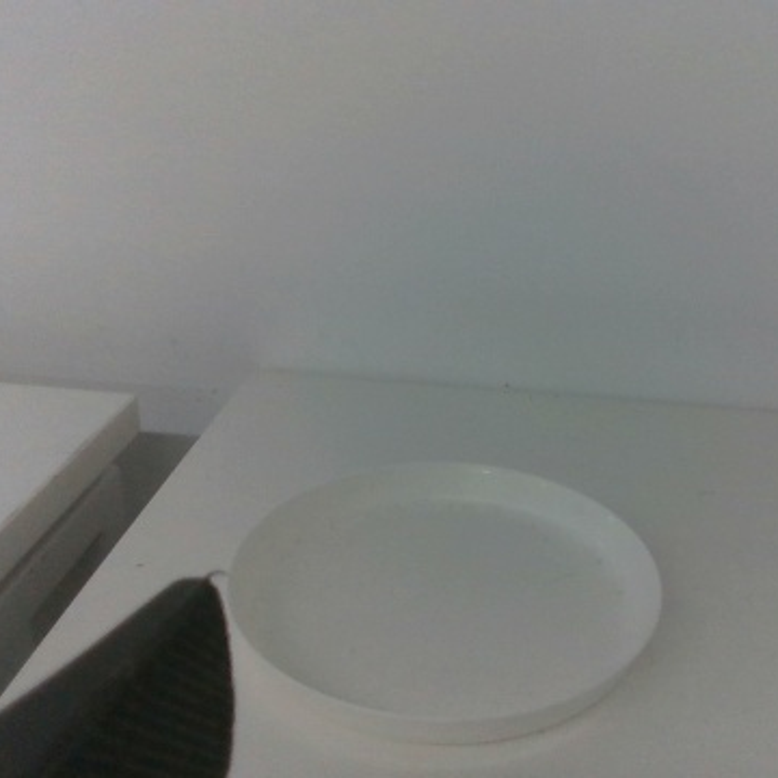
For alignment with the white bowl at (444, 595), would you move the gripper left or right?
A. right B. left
B

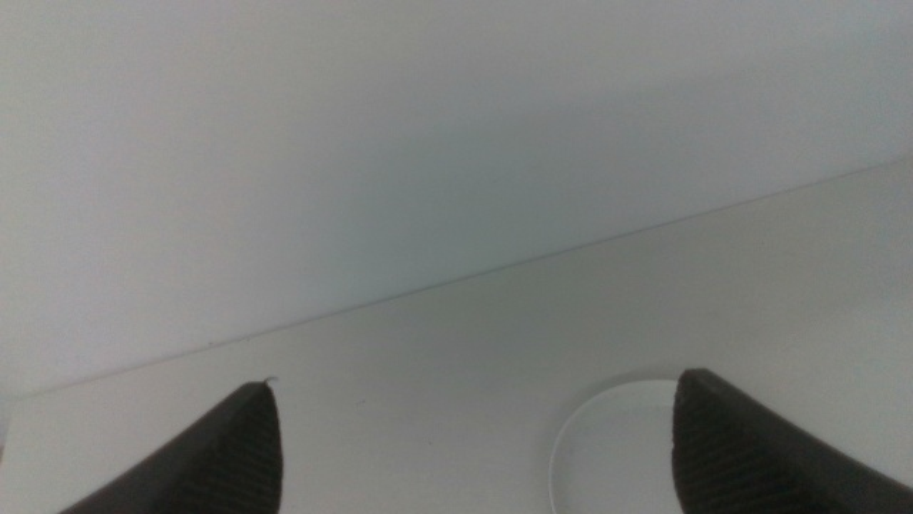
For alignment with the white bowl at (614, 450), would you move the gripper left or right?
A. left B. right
B

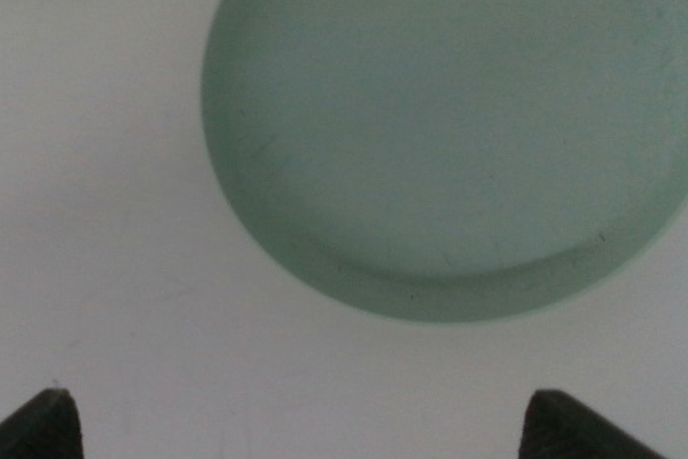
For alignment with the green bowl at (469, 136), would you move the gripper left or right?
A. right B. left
A

